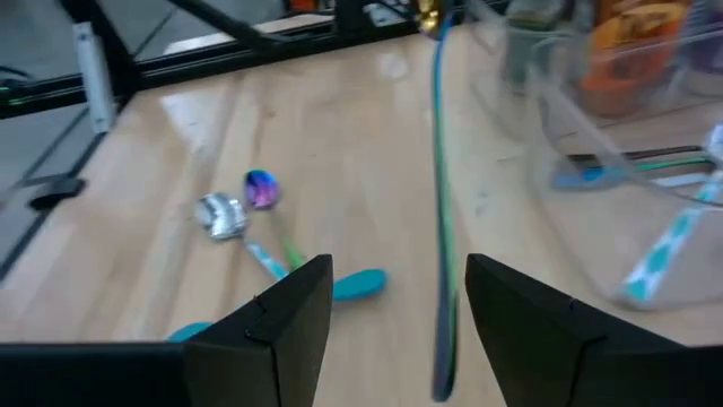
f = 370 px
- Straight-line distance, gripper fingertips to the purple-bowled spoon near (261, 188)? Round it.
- It's 26 cm.
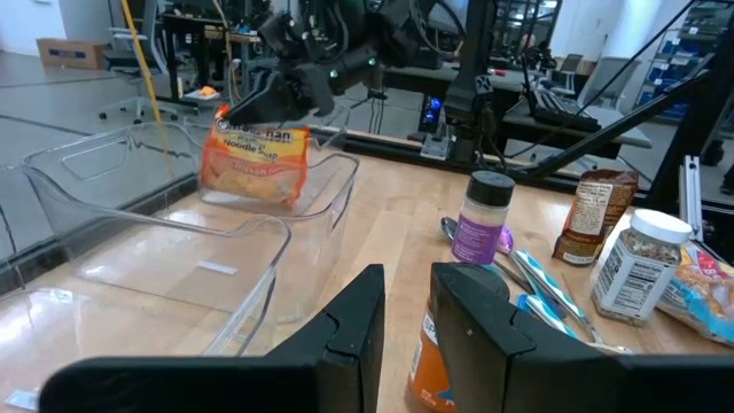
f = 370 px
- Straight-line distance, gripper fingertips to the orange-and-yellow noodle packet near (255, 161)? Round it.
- It's 36 cm.
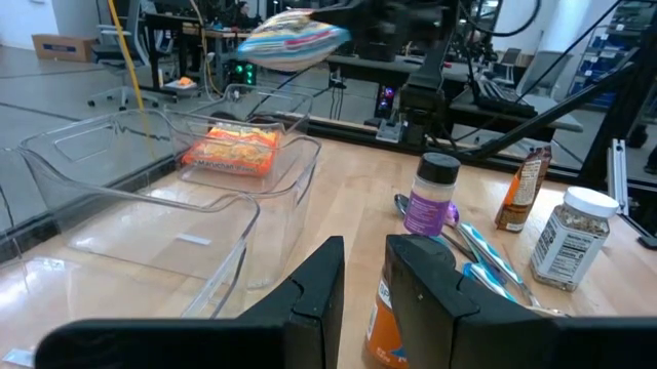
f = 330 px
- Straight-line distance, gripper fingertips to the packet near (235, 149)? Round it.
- It's 37 cm.
